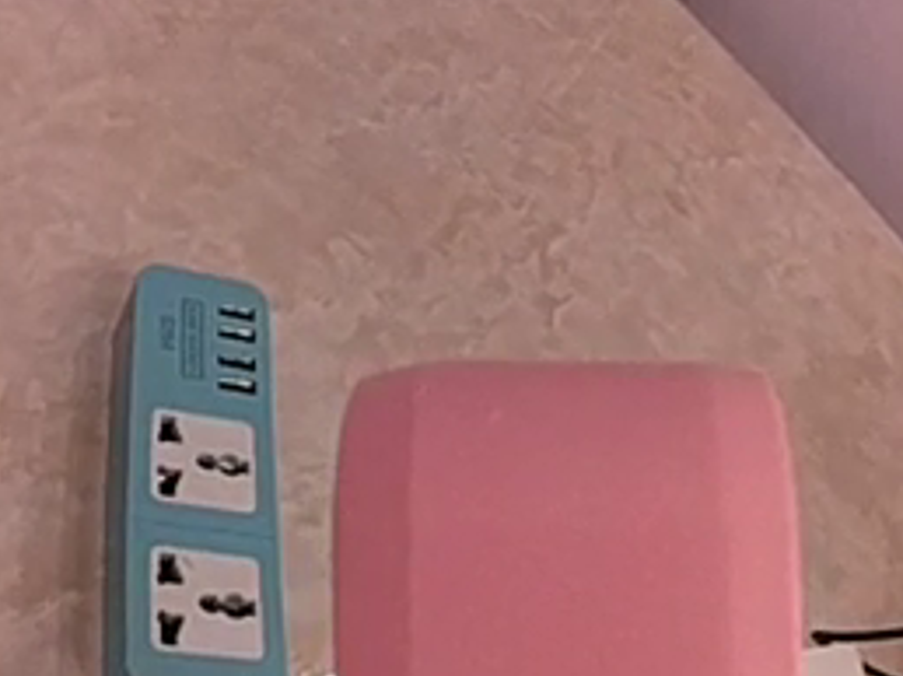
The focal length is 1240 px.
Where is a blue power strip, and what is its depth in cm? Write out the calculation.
Position in the image: (194, 523)
Endpoints: (110, 504), (278, 504)
Span in the image = 278 − 110 = 168 px
Physical span ≈ 5.2 cm
Distance = focal length × physical span ÷ span in the image = 1240 × 5.2 ÷ 168 = 38.4 cm
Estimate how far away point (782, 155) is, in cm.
75.4
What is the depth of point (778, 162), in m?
0.743
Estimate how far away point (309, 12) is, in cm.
58.7
